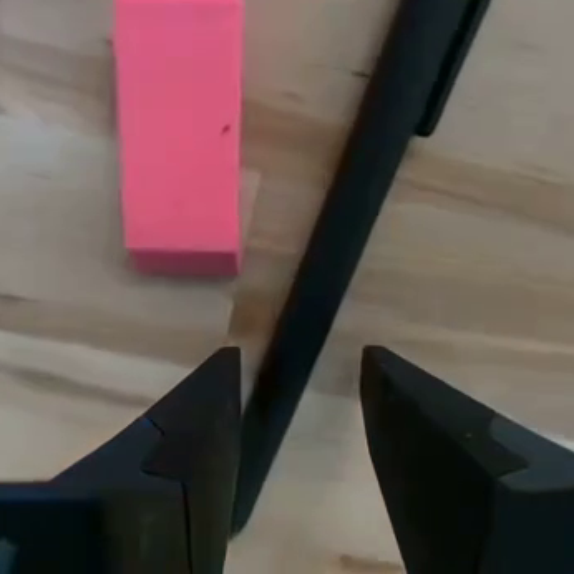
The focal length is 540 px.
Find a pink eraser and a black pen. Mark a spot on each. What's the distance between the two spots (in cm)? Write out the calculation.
Pink eraser: at (179, 126), depth ≈ 9.1 cm
Black pen: at (354, 193), depth ≈ 9.9 cm
Gap in the image plane ≈ 3.2 cm
Depth gap = 9.9 − 9.1 = 0.8 cm
Distance = √(gap in the image plane² + depth gap²) = √(3.2² + 0.8²) = 3.3 cm
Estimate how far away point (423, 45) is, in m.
0.089
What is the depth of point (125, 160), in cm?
9.3
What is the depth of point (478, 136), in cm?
9.6
